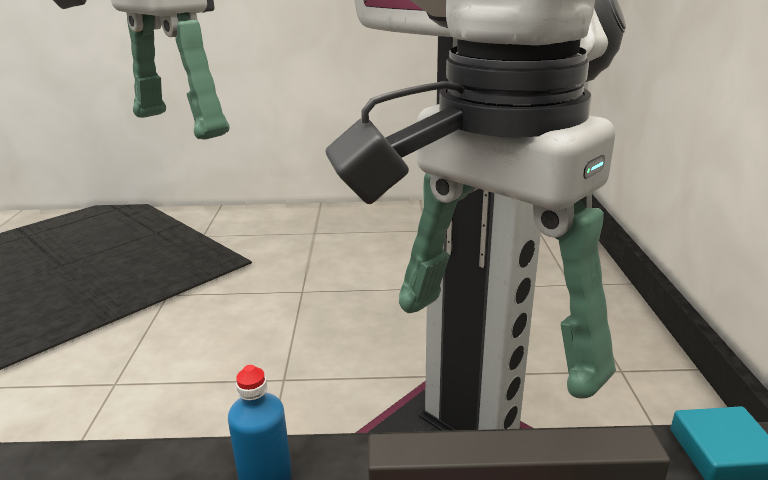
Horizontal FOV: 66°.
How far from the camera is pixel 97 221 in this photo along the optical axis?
9.992 ft

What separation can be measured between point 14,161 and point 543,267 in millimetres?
2771

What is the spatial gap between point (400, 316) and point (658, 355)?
906mm

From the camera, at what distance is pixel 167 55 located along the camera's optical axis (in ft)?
9.510

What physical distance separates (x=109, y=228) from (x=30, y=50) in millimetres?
940

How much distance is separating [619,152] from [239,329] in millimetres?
1799

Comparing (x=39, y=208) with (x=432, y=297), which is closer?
(x=432, y=297)

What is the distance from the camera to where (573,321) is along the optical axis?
28.5cm

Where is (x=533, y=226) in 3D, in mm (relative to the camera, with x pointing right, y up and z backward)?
(277, 25, -1090)

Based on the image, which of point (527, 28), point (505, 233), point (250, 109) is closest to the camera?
point (527, 28)

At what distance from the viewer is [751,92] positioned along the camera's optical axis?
1.688 metres

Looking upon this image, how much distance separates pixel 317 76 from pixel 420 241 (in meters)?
2.761

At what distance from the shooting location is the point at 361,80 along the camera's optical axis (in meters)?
2.967

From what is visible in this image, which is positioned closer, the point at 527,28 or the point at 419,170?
the point at 527,28

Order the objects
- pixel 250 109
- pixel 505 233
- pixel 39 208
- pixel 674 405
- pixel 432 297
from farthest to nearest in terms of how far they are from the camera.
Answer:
pixel 39 208
pixel 250 109
pixel 674 405
pixel 505 233
pixel 432 297

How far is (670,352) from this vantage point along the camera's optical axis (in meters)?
2.004

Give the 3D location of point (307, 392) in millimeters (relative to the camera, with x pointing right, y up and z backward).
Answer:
(-242, -482, -1859)

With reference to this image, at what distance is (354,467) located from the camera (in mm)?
622

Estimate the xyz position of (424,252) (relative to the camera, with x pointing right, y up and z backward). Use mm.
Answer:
(24, -7, -345)

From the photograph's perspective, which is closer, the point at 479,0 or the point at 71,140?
the point at 479,0

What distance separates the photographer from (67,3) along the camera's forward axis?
43.0 centimetres

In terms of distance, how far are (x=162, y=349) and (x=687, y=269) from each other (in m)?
1.870

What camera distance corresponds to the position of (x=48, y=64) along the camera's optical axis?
9.543 ft
